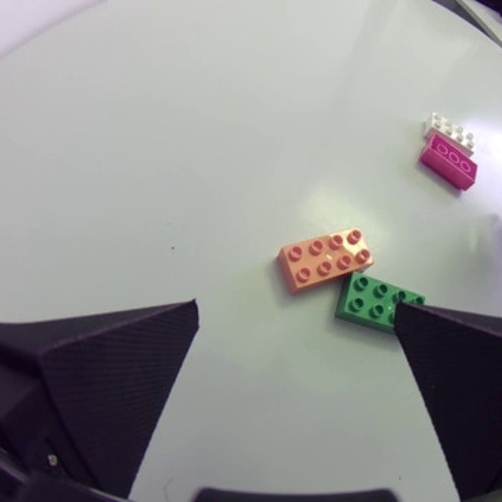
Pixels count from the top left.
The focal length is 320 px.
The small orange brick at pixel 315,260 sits 22 cm from the camera.
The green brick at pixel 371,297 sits 22 cm from the camera.
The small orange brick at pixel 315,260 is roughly 3 cm across.
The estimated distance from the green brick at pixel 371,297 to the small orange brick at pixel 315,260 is 5 cm.
